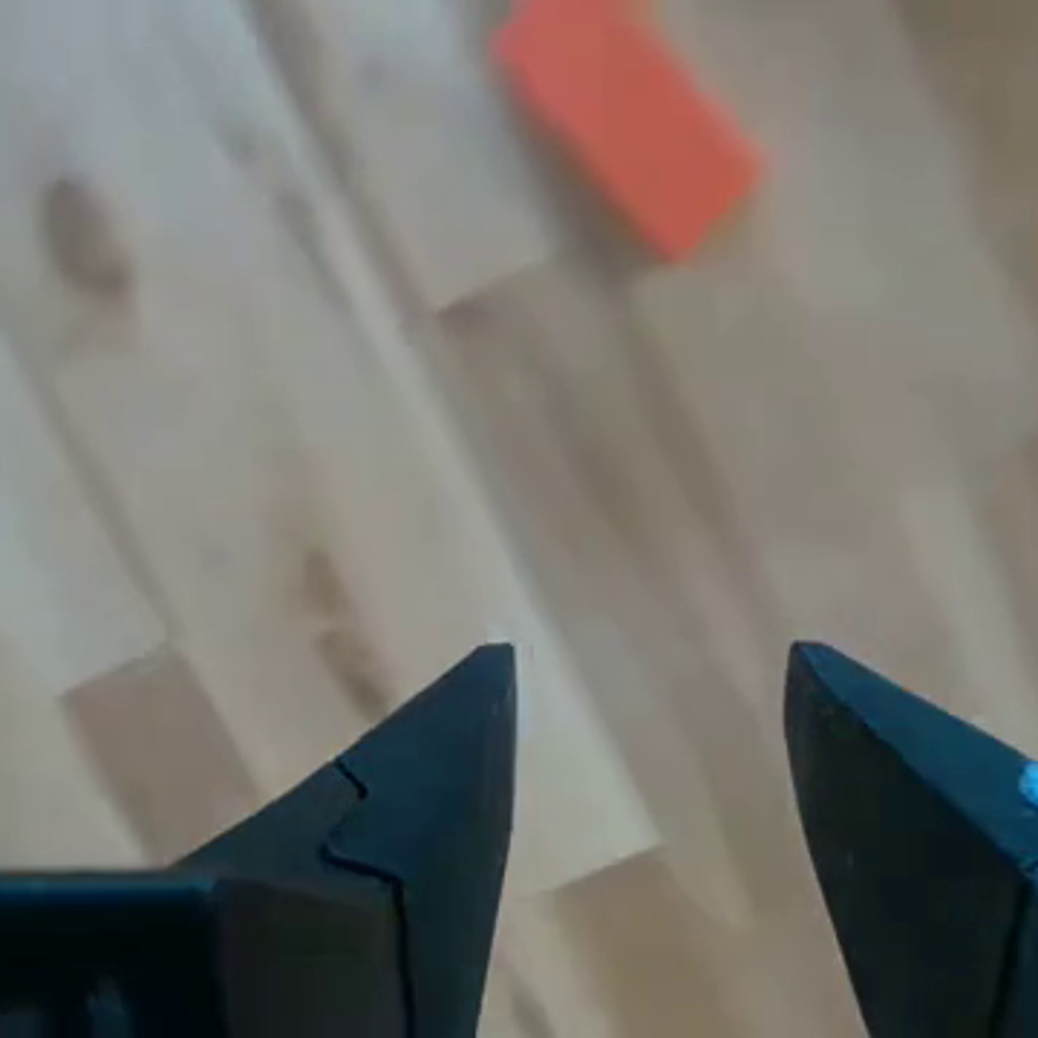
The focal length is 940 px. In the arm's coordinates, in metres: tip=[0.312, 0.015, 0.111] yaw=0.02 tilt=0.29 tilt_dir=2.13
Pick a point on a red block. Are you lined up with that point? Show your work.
Red block: pixel (624, 122)
Where the gripper would land: (694, 549)
Offset right in the image ~ -0.016 m
Offset up in the image ~ 0.094 m
Image right, in the arm's axes = (cos(yaw), sin(yaw)) = (cos(0.02), sin(0.02)) = (1.000, 0.020)
Image up, in the arm's axes = (-sin(yaw), cos(yaw)) = (-0.020, 1.000)
Move = offset right * image right + offset up * image up = -0.016 * (1.000, 0.020) + 0.094 * (-0.020, 1.000) = (-0.018, 0.094) m
Target = tip + move = (0.312, 0.015) + (-0.018, 0.094) = (0.294, 0.109) m
Distance to move = sqrt((-0.018)**2 + 0.094**2) = 0.096 m
Lined up (within 0.02 m)? 0.096 >= 0.02, so no
